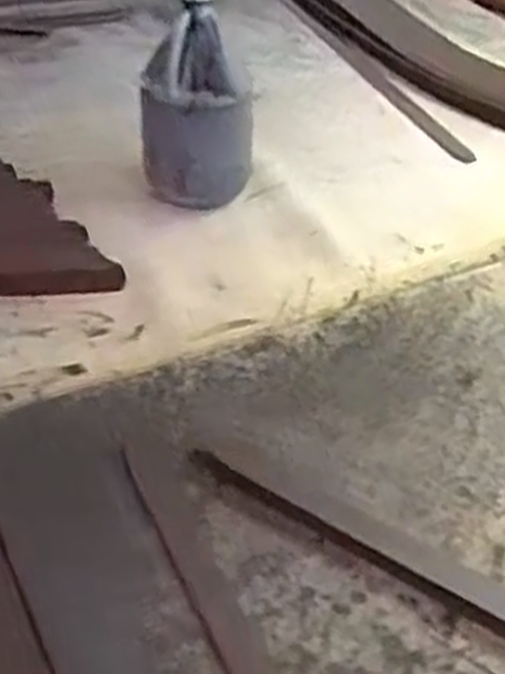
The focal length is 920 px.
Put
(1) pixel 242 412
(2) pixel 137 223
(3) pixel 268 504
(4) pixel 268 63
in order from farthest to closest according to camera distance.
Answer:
(4) pixel 268 63 → (2) pixel 137 223 → (1) pixel 242 412 → (3) pixel 268 504

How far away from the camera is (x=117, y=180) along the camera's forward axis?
1.307m

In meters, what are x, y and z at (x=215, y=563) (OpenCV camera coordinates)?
(-0.031, 0.194, 0.791)

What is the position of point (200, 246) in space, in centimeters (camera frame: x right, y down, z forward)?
(-6.4, -11.1, 114.1)

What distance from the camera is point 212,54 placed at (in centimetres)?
113.4

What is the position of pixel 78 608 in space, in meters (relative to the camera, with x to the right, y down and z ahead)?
(-0.140, 0.220, 0.759)

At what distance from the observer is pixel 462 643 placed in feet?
2.470

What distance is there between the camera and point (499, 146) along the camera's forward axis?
1.400 m

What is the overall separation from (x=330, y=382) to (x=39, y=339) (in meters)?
0.314

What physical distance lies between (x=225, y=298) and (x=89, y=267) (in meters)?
0.158

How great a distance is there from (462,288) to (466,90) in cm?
51.0

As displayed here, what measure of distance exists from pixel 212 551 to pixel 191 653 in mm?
92

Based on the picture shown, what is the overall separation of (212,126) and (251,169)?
99 mm

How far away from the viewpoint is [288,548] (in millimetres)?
806

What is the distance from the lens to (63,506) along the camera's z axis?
825mm

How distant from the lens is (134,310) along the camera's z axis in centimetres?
105.6

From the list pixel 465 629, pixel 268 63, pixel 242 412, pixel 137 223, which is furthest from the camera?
pixel 268 63

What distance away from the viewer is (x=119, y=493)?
2.750 ft

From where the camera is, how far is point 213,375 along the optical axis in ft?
3.203

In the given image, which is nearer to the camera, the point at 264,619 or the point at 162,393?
the point at 264,619

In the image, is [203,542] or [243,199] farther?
[243,199]

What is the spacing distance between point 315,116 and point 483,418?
2.309 ft

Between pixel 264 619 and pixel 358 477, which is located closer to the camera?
pixel 264 619
